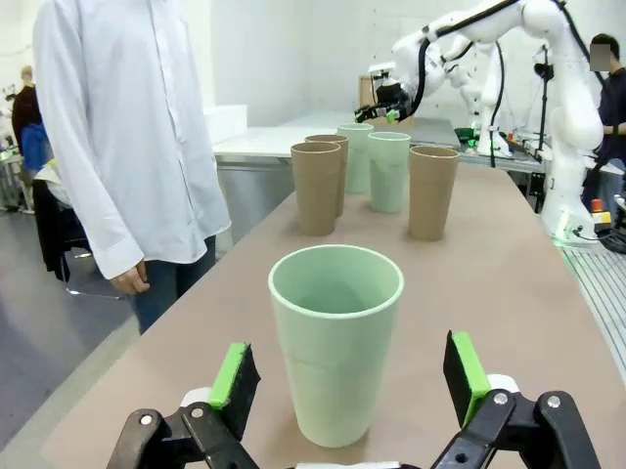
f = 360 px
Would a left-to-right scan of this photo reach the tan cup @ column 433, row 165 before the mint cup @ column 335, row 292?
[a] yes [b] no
b
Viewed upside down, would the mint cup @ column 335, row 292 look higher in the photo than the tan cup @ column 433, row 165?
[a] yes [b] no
a
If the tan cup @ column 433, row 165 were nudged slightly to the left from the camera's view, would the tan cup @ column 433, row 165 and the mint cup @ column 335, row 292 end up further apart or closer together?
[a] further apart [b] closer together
b
